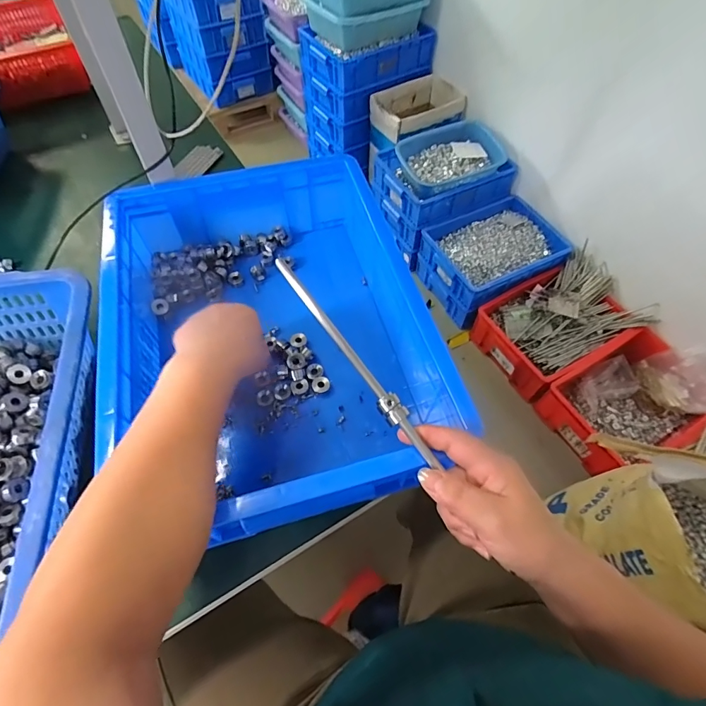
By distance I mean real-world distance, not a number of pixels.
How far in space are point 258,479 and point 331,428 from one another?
9.0cm

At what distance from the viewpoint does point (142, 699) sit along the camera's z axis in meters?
0.219

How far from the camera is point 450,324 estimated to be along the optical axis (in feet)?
4.809

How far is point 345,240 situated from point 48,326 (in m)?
0.378

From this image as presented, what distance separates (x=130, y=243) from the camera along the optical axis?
50.2cm

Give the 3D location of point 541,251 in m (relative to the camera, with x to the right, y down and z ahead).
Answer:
(0.667, -0.359, 1.496)

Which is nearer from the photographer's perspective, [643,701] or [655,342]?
[643,701]

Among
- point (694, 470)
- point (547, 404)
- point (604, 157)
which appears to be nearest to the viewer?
point (694, 470)

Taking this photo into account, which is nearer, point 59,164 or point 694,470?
point 694,470

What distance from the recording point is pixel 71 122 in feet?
2.595

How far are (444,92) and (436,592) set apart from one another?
1792mm

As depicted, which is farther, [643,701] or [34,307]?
[34,307]

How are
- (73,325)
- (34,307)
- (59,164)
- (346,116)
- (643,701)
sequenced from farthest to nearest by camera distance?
1. (346,116)
2. (59,164)
3. (34,307)
4. (73,325)
5. (643,701)

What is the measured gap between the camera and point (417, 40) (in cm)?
160.3

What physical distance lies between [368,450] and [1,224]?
65.3 centimetres

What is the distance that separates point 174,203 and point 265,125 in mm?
1958

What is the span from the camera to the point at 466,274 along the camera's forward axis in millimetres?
1379

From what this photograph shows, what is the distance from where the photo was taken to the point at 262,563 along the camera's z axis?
390 mm

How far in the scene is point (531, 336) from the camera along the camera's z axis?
130.6 cm

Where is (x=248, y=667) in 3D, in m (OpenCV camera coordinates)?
(-0.126, 0.381, 0.511)

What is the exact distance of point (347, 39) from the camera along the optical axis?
1421 mm

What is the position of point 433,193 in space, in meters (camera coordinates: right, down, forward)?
(0.272, -0.542, 1.432)

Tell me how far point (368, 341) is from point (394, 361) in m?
0.044
